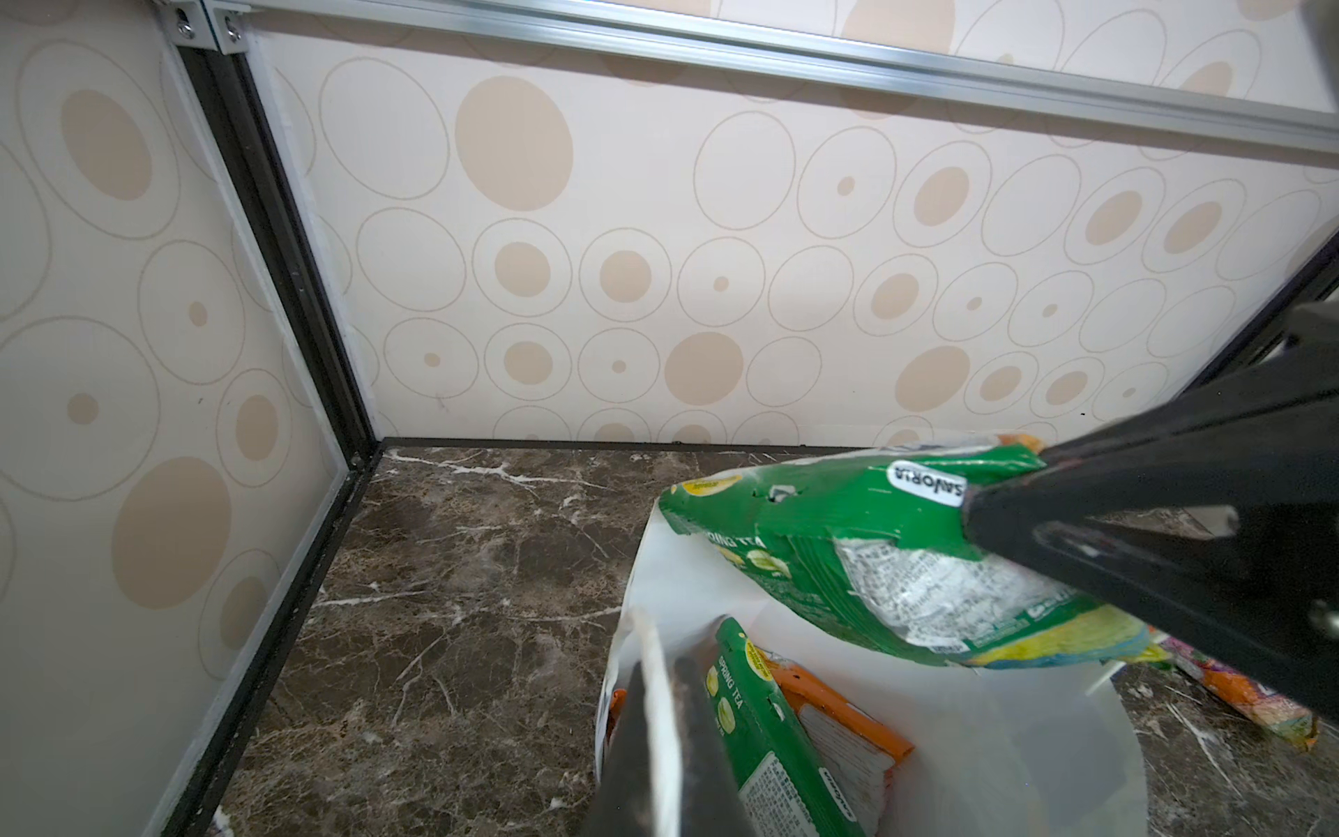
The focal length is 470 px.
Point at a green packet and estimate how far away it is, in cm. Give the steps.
Pixel: (844, 530)
Edges: (899, 448), (904, 657)
Apparent size = √((904 − 899)² + (657 − 448)²) = 209 px
Actual size ≈ 5.9 cm
Depth = focal length × actual size ÷ apparent size = 470 × 5.9 ÷ 209 = 13.3 cm
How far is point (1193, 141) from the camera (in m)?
0.496
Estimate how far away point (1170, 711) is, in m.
0.450
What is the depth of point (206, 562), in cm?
38.4
